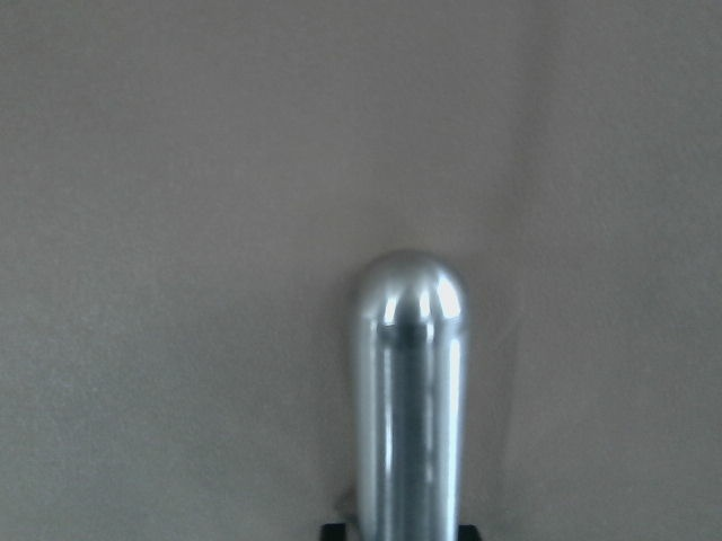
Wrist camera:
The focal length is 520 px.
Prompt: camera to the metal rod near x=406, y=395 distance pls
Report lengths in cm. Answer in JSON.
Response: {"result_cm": 11.6}

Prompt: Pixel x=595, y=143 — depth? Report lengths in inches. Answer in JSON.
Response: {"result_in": 4.0}

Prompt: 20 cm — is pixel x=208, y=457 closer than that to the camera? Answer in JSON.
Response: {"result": true}

